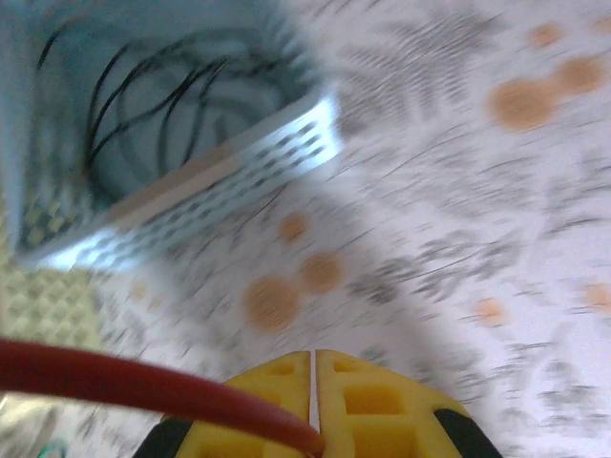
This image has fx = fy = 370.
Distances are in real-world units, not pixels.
The segment joining pixel (195, 345) and pixel (454, 389) has a length of 16.9 cm.
The actual distance between pixel (149, 207) and pixel (469, 121) is close to 21.3 cm.
The straight-line distance between pixel (562, 294) and pixel (144, 72) is 37.2 cm.
Pixel (562, 294) has a depth from the camera of 21.0 cm.
The distance from the camera to pixel (195, 345) is 25.8 cm.
Of pixel (496, 378) and pixel (469, 121), the more distant from the viewpoint is pixel (469, 121).
